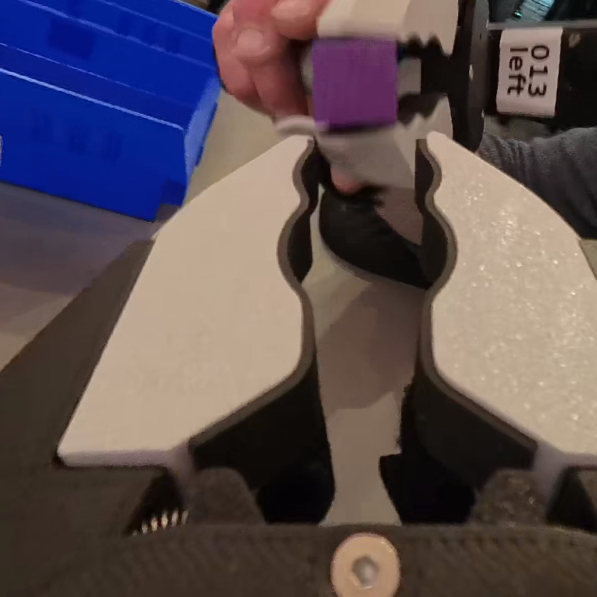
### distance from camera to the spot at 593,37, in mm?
Roughly 203 millimetres from the viewpoint.

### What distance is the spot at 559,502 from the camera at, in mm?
Maybe 65 millimetres.

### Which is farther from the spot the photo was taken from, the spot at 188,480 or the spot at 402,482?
The spot at 402,482, it's more distant.

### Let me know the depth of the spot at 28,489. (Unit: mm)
Approximately 68 millimetres.

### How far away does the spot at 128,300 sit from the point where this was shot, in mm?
It's roughly 87 millimetres from the lens.

